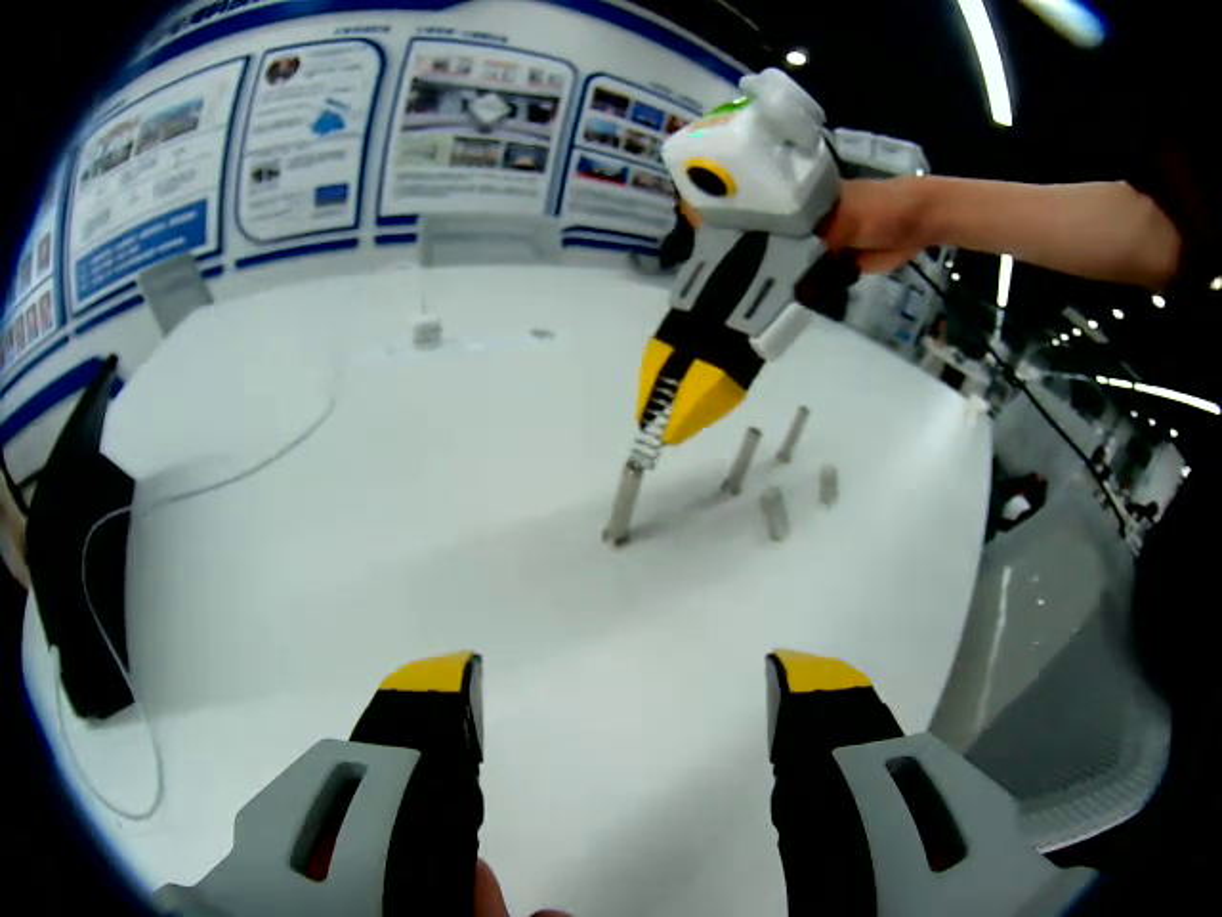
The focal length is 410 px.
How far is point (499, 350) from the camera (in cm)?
46.7
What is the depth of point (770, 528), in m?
0.29
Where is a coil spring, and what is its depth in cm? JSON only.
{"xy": [652, 419], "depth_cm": 22.1}
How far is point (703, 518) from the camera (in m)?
0.29
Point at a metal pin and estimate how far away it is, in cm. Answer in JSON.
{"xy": [732, 486], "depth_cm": 31.9}
